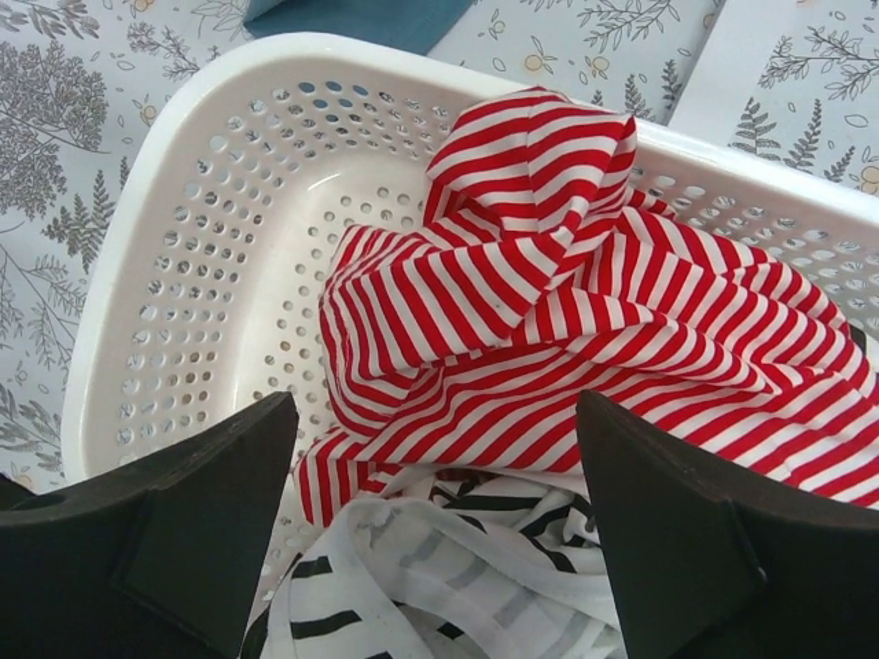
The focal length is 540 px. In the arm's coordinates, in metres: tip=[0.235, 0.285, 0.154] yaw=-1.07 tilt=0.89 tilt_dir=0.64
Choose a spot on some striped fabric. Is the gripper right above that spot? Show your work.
Striped fabric: pixel (496, 573)
Going straight down, the gripper lands at: (459, 388)
Offset right in the picture ≈ 0.016 m
Offset up in the picture ≈ -0.061 m
Picture right, in the arm's axes = (cos(yaw), sin(yaw)) = (cos(-1.07), sin(-1.07)) = (0.480, -0.877)
Picture up, in the arm's axes = (-sin(yaw), cos(yaw)) = (0.877, 0.480)
Move = offset right × picture right + offset up × picture up = 0.016 × (0.480, -0.877) + (-0.061) × (0.877, 0.480) = (-0.046, -0.043) m
Target = tip + move = (0.235, 0.285) + (-0.046, -0.043) = (0.189, 0.242) m
Length of the move = √((-0.046)² + (-0.043)²) = 0.063 m
Lined up (within 0.02 m)? 0.063 ≥ 0.02, so no
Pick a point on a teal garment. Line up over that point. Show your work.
Teal garment: pixel (409, 26)
Going straight down, the gripper lands at: (459, 388)
Offset right in the picture ≈ -0.037 m
Offset up in the picture ≈ 0.181 m
Picture right, in the arm's axes = (cos(yaw), sin(yaw)) = (cos(-1.07), sin(-1.07)) = (0.480, -0.877)
Picture up, in the arm's axes = (-sin(yaw), cos(yaw)) = (0.877, 0.480)
Move = offset right × picture right + offset up × picture up = -0.037 × (0.480, -0.877) + 0.181 × (0.877, 0.480) = (0.141, 0.119) m
Target = tip + move = (0.235, 0.285) + (0.141, 0.119) = (0.376, 0.404) m
Length of the move = √(0.141² + 0.119²) = 0.185 m
Lined up before moving (within 0.02 m)? 0.185 ≥ 0.02, so no
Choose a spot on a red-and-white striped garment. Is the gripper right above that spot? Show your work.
Red-and-white striped garment: pixel (633, 323)
Going straight down, the gripper lands at: (459, 388)
Offset right in the picture ≈ 0.059 m
Offset up in the picture ≈ 0.023 m
Picture right, in the arm's axes = (cos(yaw), sin(yaw)) = (cos(-1.07), sin(-1.07)) = (0.480, -0.877)
Picture up, in the arm's axes = (-sin(yaw), cos(yaw)) = (0.877, 0.480)
Move = offset right × picture right + offset up × picture up = 0.059 × (0.480, -0.877) + 0.023 × (0.877, 0.480) = (0.048, -0.041) m
Target = tip + move = (0.235, 0.285) + (0.048, -0.041) = (0.283, 0.244) m
Length of the move = √(0.048² + (-0.041)²) = 0.063 m
Lined up (within 0.02 m)? 0.063 ≥ 0.02, so no
